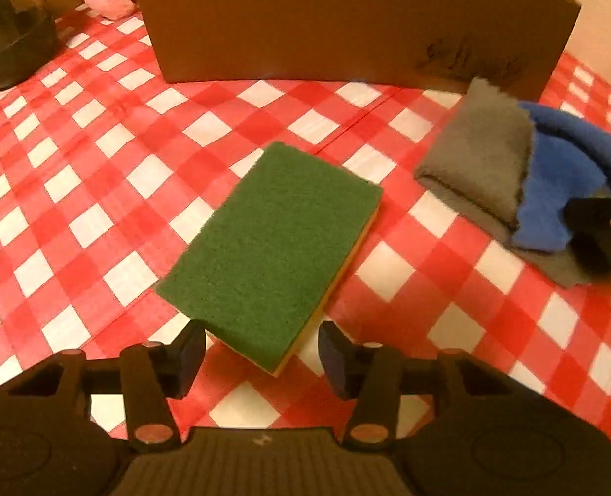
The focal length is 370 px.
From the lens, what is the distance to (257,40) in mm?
243

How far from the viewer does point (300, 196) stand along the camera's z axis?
0.185 metres

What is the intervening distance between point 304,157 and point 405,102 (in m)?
0.126

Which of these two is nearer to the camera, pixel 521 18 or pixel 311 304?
pixel 311 304

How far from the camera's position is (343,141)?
0.249 meters

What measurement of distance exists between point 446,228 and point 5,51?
454 mm

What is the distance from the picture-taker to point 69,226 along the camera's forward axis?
0.217 meters

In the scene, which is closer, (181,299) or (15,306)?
(181,299)

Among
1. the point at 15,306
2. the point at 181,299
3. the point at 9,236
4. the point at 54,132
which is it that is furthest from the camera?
the point at 54,132

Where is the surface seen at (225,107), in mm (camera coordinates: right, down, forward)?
(-60, -108, 264)

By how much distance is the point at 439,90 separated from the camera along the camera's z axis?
27.8 centimetres

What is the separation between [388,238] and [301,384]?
97 millimetres

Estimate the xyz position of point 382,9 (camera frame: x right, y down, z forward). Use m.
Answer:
(0.058, -0.164, 0.213)

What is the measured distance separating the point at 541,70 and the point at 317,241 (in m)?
0.254

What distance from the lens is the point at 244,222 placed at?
0.575 ft

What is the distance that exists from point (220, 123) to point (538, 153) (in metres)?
0.225

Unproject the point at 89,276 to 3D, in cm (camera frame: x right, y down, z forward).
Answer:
(-13.4, 1.9, 20.1)

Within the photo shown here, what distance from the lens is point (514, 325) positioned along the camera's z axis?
0.624 feet

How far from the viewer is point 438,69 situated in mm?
258

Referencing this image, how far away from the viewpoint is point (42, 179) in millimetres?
236

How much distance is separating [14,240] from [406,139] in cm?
29.9

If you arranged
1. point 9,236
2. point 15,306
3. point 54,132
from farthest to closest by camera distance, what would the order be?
point 54,132 > point 9,236 > point 15,306

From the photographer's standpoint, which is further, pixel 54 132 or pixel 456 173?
pixel 54 132
